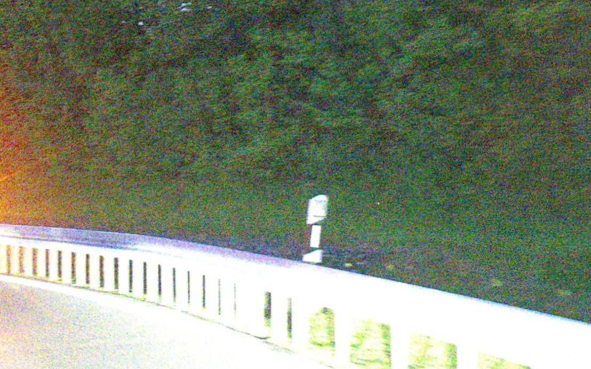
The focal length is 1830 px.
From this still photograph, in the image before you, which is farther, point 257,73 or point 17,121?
point 17,121

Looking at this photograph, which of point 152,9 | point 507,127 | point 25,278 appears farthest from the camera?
point 152,9

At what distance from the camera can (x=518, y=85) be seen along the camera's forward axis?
69.1 ft

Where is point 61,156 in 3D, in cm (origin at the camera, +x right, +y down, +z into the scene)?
(-463, -55, 3606)

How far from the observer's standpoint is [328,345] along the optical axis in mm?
16181

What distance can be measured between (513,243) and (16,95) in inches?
818

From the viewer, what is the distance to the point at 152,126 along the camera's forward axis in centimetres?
3253

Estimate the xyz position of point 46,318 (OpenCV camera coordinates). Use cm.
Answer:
(-270, 144, 1975)

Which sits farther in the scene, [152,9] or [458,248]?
[152,9]

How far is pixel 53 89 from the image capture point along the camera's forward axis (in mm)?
35953

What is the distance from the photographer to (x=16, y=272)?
93.6 ft

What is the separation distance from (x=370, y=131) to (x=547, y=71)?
567 cm

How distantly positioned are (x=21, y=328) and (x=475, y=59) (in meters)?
5.72

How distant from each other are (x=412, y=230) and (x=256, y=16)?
10.8 metres

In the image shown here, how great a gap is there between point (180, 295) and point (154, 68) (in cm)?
1415

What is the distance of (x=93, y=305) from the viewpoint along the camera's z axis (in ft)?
69.7

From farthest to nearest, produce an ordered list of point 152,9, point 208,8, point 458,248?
point 152,9, point 208,8, point 458,248

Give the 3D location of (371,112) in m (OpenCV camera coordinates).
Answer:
(1.04, -0.98, 25.23)

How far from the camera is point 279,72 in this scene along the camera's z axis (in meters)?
27.7

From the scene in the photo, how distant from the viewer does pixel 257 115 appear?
31.0 meters

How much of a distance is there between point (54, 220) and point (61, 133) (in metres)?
5.73

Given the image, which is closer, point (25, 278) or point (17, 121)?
point (25, 278)

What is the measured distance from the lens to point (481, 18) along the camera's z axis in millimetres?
21636
